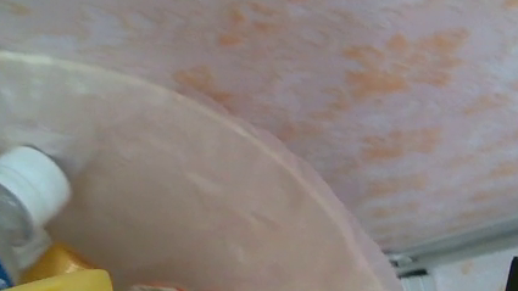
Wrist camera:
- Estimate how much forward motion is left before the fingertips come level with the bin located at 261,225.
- About 8.5 centimeters
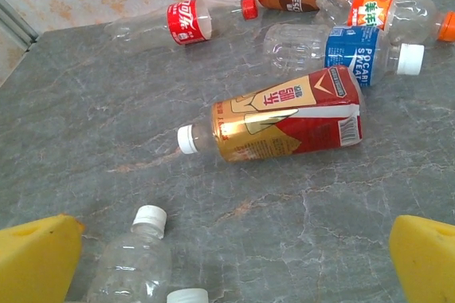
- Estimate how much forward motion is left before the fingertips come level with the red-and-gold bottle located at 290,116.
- About 18.1 centimeters
